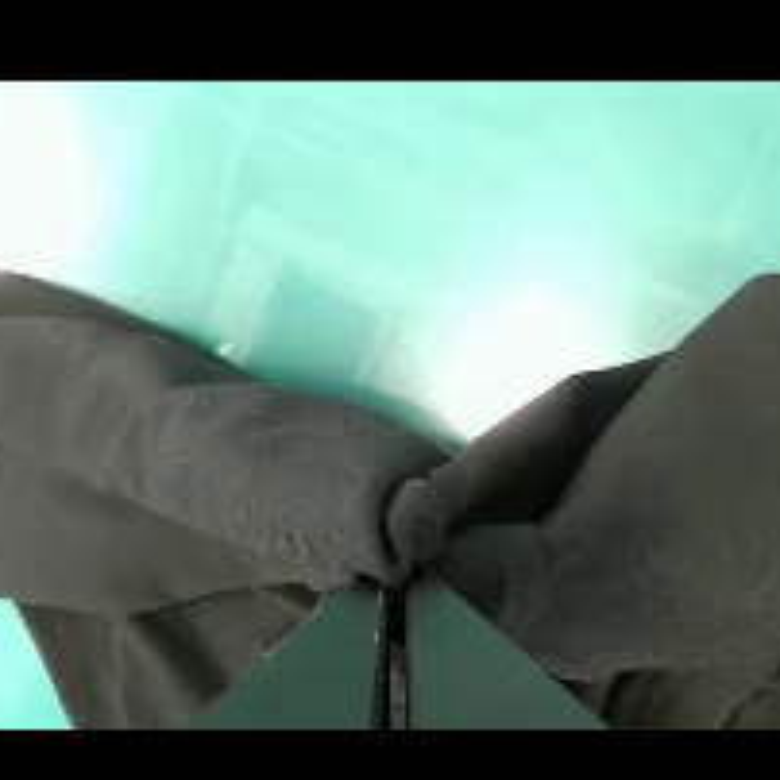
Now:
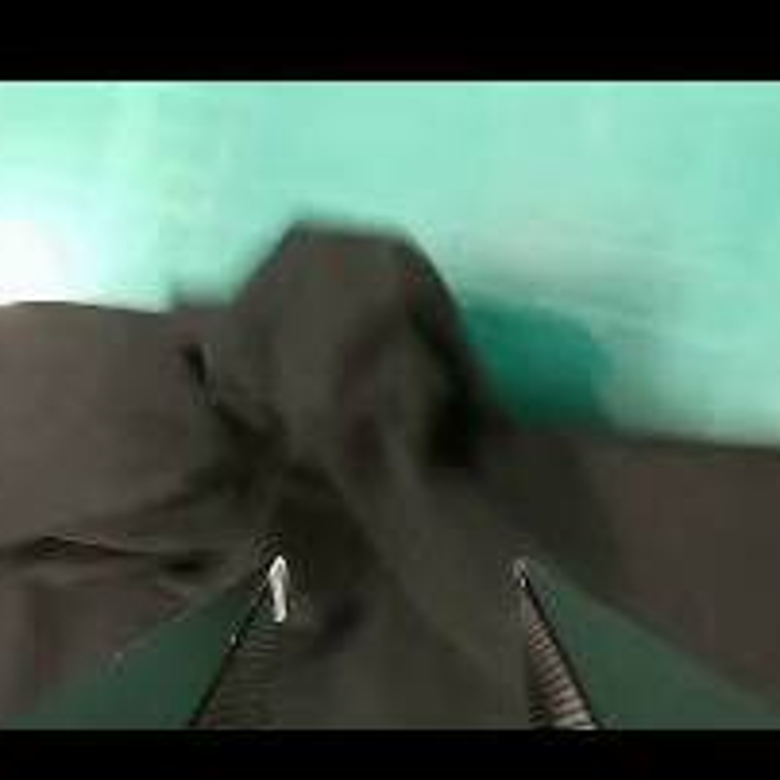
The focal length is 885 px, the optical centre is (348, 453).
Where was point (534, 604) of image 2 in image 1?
on the gripper
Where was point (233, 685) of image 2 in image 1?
on the gripper
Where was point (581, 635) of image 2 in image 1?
on the gripper
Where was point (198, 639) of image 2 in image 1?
on the gripper
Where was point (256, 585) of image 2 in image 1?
on the gripper
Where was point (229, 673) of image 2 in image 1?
on the gripper
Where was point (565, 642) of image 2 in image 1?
on the gripper
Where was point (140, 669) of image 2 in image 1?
on the gripper
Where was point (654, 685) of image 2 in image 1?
on the gripper
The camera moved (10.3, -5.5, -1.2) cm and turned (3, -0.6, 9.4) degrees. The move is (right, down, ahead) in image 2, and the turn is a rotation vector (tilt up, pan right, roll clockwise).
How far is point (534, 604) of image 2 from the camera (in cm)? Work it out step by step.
Match in image 1: it moves with the camera, so can't triangulate
Depth ≈ 14.4 cm
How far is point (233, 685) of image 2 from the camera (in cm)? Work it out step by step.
Match in image 1: it moves with the camera, so can't triangulate
Depth ≈ 13.5 cm
